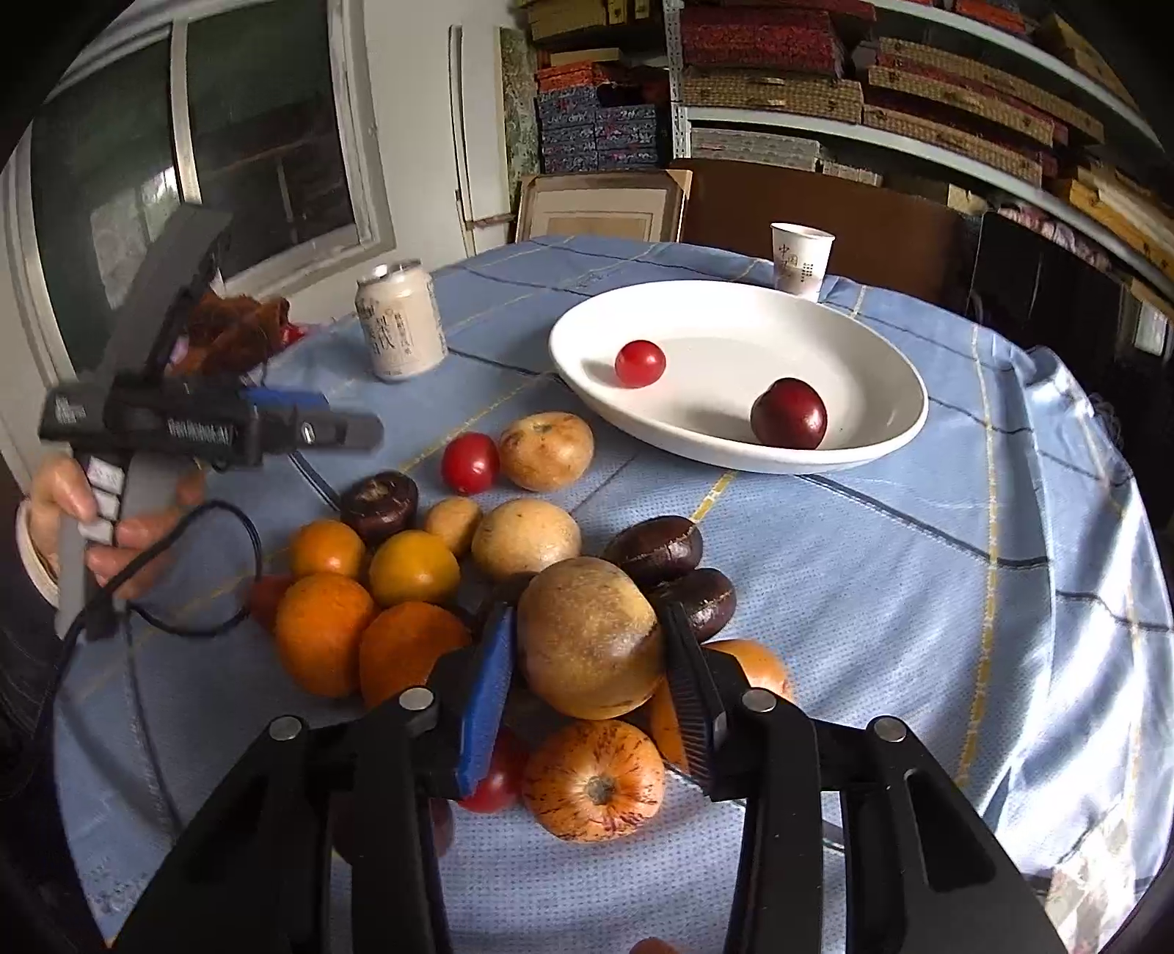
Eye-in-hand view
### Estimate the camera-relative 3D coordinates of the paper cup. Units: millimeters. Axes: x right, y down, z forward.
[221, -266, 383]

